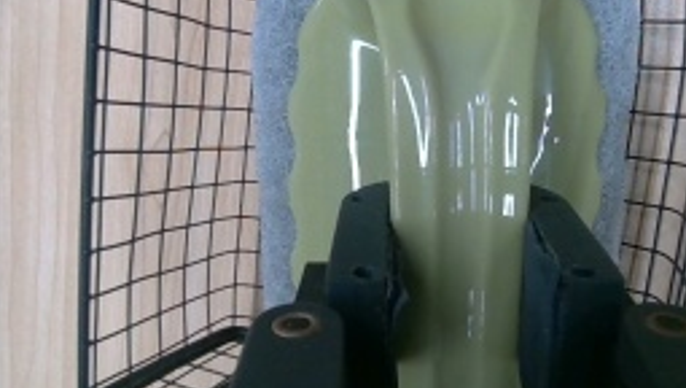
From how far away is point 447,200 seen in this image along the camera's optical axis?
88 millimetres

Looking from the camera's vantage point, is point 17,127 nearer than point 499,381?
No

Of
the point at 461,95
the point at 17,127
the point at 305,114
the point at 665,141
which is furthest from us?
the point at 17,127

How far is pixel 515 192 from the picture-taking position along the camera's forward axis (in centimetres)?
8.6

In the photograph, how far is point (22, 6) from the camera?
27.3cm

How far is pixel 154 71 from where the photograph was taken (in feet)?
0.794

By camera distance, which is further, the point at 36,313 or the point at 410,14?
the point at 36,313

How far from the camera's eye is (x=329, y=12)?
9.8cm

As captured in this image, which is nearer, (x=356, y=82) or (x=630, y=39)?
(x=356, y=82)

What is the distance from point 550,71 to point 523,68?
18 millimetres

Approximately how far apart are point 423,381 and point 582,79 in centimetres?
6.1

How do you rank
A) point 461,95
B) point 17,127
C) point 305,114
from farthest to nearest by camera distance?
point 17,127, point 305,114, point 461,95

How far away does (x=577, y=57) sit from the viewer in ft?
0.340

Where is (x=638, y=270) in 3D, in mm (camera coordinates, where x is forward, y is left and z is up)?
(171, -90, -23)

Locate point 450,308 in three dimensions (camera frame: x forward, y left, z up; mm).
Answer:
(89, -17, -18)

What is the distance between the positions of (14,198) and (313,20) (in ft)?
0.790

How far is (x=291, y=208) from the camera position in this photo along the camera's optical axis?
12.8 centimetres

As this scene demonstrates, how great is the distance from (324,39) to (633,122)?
0.371ft

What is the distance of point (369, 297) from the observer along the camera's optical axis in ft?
0.244

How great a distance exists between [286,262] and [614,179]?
0.256ft

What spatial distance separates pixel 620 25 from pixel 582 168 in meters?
0.033

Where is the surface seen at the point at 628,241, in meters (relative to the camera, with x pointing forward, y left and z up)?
(0.171, -0.087, -0.014)

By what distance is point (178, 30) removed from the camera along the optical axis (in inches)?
9.15
